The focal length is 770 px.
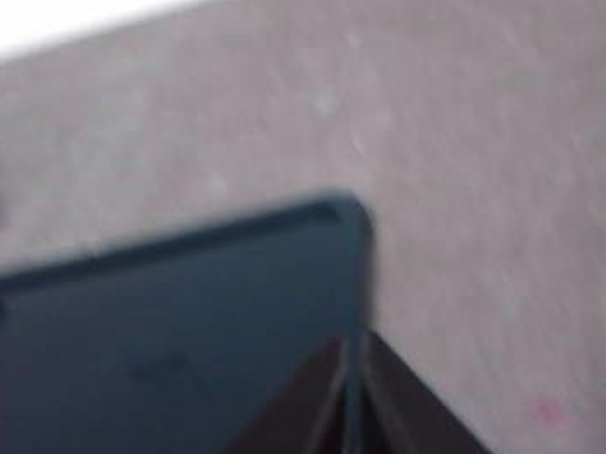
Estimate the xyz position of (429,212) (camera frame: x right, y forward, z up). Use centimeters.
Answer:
(5.8, 35.5, 0.7)

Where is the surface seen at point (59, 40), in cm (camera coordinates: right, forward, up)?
(-23.1, 74.5, 17.8)

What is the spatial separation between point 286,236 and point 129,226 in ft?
0.348

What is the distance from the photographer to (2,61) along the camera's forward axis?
2.486ft

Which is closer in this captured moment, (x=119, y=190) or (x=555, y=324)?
(x=555, y=324)

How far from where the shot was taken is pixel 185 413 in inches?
12.14

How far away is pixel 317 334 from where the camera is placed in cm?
31.5

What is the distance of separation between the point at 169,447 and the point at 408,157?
185mm

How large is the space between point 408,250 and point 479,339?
63 millimetres

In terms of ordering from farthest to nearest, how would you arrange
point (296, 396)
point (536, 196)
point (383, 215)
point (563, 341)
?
point (383, 215) > point (536, 196) > point (563, 341) > point (296, 396)

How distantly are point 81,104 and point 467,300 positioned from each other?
402 millimetres

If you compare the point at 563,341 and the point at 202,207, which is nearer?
the point at 563,341

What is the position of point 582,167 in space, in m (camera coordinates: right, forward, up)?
(0.125, 0.341, 0.026)

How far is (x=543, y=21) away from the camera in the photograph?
46.0 centimetres

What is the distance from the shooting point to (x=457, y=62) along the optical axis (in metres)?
0.458

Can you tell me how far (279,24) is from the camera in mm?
602

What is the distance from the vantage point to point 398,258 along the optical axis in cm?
33.8

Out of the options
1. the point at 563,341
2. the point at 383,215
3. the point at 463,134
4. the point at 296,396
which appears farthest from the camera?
the point at 463,134

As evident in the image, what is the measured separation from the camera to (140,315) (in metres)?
0.366

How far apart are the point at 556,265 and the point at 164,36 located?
46.4cm

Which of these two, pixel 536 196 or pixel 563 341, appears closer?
pixel 563 341

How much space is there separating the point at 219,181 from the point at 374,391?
1.149 ft

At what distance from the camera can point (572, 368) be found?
0.263m
